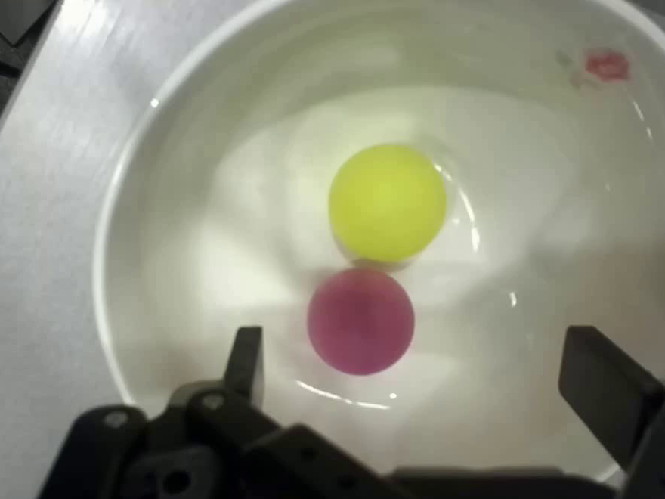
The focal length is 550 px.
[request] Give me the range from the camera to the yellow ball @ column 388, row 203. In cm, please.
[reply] About 17.3cm
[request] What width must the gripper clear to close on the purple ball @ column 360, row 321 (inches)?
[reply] About 1.6in
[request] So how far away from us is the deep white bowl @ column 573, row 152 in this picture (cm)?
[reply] About 17.9cm
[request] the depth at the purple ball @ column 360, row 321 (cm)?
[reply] About 19.8cm
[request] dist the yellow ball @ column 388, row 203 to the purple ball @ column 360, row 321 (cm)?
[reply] About 4.7cm
